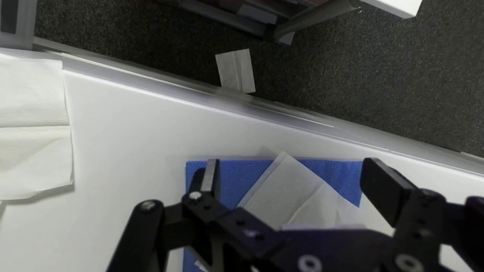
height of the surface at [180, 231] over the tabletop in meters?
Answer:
About 0.212 m.
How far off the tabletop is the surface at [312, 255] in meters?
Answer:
About 0.252 m.
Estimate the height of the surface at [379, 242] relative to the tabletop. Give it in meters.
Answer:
About 0.250 m.
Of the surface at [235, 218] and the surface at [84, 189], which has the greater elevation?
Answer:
The surface at [235, 218].
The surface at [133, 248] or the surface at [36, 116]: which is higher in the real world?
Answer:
The surface at [133, 248].
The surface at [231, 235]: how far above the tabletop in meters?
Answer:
About 0.237 m.
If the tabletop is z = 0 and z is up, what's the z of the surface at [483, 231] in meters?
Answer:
About 0.239 m.
